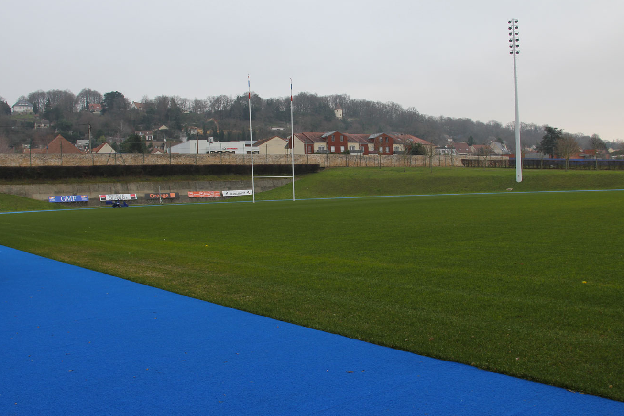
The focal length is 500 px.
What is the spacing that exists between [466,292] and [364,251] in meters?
4.51

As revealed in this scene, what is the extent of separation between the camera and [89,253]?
13.1 m

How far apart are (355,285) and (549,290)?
277 centimetres

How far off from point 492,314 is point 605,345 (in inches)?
53.3

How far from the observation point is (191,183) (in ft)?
178

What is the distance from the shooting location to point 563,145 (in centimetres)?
7735

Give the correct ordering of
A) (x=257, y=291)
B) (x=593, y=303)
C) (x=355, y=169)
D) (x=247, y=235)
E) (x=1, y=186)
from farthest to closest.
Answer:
(x=355, y=169) → (x=1, y=186) → (x=247, y=235) → (x=257, y=291) → (x=593, y=303)

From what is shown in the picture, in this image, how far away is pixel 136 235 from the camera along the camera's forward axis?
16.7 metres

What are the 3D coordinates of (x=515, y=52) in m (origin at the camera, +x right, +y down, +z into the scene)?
(17.92, -13.65, 44.58)

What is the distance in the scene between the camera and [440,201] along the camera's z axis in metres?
31.4

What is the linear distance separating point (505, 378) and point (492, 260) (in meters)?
5.70

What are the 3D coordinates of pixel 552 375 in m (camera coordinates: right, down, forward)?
(1.98, 1.38, 4.14)

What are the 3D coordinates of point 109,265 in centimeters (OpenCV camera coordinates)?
(-450, 128, 1096)

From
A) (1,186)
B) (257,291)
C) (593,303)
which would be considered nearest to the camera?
(593,303)

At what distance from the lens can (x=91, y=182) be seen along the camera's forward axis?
5050cm

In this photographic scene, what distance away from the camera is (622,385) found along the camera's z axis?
3876 mm

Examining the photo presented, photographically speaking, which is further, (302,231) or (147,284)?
(302,231)

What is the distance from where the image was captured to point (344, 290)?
299 inches

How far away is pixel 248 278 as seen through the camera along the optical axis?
29.2 ft

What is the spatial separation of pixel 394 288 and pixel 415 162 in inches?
2808

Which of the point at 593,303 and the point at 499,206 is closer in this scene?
the point at 593,303

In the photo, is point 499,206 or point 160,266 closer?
point 160,266

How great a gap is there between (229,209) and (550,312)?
2746 centimetres
